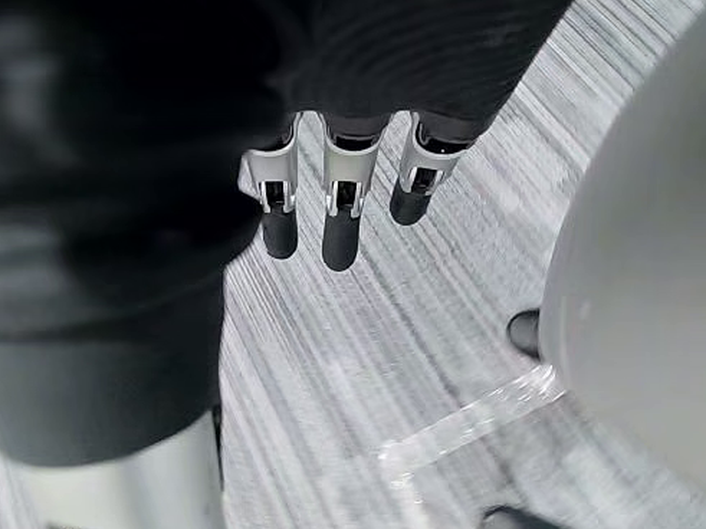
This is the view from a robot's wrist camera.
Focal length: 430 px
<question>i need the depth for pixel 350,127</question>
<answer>Roughly 12.5cm from the viewpoint.</answer>
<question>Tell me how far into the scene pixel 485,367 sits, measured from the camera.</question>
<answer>Approximately 55.9cm.</answer>
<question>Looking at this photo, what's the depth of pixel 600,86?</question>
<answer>Close to 58.9cm.</answer>
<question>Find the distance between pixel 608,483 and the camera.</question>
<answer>The camera is 50.4cm from pixel 608,483.</answer>
